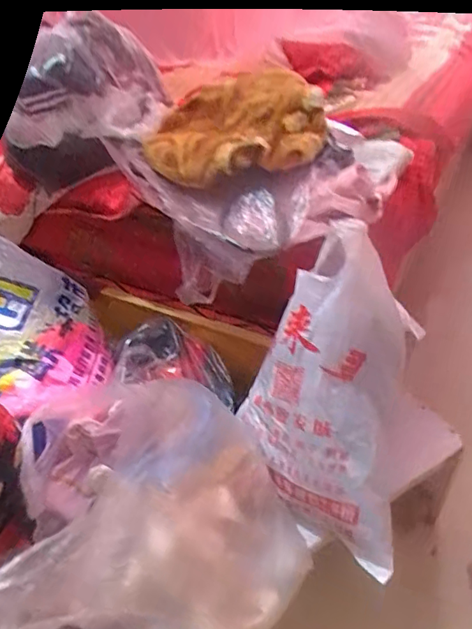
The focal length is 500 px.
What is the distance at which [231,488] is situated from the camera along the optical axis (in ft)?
1.749

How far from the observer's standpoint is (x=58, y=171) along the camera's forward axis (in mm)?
799

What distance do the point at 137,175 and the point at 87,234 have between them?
176 millimetres

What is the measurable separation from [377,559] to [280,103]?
583 mm

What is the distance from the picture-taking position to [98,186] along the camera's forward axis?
771mm

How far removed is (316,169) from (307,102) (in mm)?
103

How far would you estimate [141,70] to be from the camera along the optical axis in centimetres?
79.9

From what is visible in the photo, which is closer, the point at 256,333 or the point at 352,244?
the point at 352,244

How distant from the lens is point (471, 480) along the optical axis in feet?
5.544

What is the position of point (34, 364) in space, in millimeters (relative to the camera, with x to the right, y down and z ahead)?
(-259, 64, 643)

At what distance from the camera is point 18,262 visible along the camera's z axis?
0.750m

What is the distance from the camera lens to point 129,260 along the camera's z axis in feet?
2.674

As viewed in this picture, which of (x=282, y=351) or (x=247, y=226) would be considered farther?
(x=247, y=226)

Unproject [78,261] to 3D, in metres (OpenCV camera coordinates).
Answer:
(-0.275, -0.092, 0.872)

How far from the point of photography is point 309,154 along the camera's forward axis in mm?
691

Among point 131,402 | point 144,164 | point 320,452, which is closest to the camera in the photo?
point 320,452

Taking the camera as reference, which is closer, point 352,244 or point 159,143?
point 352,244

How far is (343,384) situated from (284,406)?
70mm

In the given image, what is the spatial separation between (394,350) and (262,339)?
0.213 meters

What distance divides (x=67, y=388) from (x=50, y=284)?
0.641ft

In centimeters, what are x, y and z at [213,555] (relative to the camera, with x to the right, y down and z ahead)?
(-2.3, 25.3, 52.5)

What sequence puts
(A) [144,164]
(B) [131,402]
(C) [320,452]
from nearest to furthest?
(C) [320,452] → (B) [131,402] → (A) [144,164]

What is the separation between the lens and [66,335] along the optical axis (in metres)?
0.697
